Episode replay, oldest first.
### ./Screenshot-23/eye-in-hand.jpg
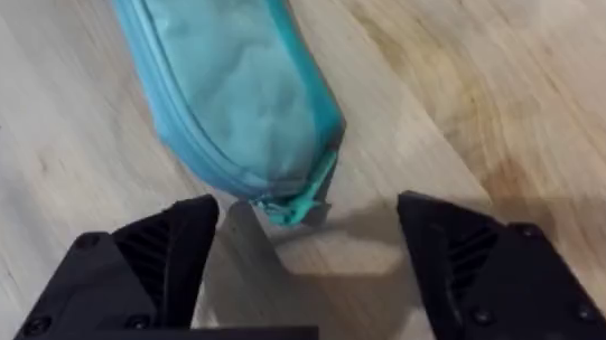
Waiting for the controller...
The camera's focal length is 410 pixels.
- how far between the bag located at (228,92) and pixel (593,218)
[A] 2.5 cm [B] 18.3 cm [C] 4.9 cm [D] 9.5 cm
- [B]
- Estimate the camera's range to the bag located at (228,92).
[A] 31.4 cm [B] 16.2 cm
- [B]
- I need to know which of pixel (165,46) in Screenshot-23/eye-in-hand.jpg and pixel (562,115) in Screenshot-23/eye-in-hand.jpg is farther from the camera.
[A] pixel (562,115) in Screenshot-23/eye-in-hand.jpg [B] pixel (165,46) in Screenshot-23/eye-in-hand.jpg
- [A]
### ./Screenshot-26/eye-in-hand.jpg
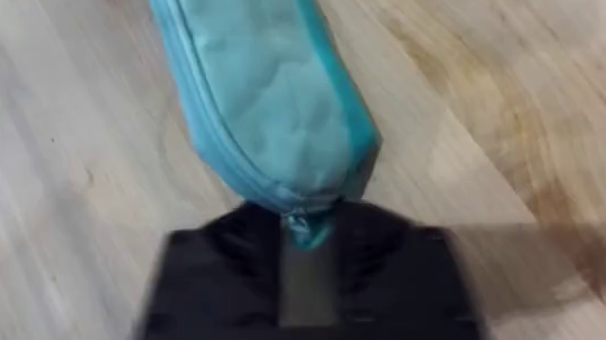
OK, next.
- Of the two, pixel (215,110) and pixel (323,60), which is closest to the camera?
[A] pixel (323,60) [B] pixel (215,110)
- [B]
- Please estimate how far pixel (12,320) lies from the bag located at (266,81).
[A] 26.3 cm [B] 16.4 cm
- [A]
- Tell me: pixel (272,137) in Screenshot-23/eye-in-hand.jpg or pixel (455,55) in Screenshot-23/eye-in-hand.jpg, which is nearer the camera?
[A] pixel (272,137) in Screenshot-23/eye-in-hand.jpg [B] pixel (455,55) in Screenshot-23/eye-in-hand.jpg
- [A]
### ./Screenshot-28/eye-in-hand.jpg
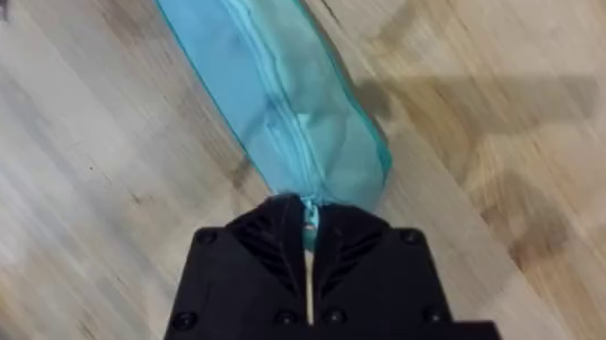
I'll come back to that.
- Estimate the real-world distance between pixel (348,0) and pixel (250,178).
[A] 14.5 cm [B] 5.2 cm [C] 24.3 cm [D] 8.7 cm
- [A]
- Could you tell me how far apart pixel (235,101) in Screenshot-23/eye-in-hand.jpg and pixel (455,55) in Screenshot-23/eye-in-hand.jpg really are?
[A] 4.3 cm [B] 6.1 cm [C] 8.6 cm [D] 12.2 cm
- [D]
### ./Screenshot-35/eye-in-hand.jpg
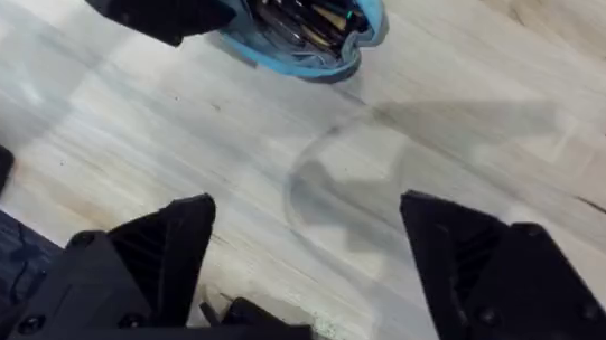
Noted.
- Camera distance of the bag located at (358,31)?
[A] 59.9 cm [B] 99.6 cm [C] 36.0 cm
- [C]
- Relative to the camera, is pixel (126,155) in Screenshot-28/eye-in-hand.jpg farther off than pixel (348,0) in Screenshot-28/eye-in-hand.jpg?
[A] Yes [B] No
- [A]
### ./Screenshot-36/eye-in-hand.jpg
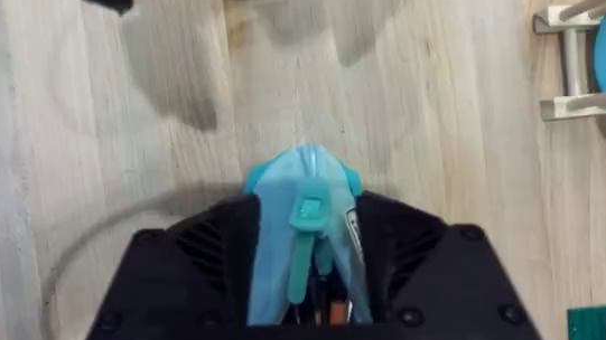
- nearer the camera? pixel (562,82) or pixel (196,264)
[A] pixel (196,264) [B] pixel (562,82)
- [A]
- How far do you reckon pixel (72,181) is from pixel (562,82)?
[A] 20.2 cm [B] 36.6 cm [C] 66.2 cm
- [B]
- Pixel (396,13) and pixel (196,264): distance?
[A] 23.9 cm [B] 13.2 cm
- [A]
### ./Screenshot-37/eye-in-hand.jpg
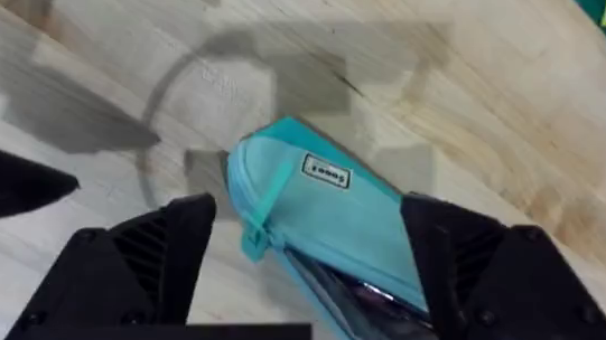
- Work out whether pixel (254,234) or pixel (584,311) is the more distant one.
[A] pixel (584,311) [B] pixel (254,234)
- [B]
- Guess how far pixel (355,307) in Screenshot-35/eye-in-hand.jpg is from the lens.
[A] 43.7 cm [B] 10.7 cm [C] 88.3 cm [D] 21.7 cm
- [A]
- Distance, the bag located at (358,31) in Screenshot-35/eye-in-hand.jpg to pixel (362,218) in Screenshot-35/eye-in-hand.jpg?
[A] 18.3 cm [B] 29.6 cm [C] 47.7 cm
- [A]
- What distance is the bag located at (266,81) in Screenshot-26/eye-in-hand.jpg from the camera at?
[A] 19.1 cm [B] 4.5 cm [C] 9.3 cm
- [A]
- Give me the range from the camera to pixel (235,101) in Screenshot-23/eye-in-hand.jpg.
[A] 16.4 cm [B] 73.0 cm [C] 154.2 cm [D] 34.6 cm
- [A]
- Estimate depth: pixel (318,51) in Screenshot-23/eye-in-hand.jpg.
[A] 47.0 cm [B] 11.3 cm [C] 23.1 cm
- [C]
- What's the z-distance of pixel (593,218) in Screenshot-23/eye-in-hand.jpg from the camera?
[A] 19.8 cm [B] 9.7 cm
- [A]
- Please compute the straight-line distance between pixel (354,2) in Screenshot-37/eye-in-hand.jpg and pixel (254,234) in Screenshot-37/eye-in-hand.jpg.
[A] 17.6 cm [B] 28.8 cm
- [A]
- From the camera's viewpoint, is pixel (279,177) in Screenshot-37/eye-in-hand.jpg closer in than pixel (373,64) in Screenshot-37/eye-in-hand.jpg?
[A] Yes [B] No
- [A]
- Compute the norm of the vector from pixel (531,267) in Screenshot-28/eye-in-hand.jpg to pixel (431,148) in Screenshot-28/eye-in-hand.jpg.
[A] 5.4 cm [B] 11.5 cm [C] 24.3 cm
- [B]
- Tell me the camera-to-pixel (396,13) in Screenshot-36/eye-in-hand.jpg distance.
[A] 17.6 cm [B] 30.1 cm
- [B]
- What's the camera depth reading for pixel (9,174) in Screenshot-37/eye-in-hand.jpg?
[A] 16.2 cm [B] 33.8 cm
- [A]
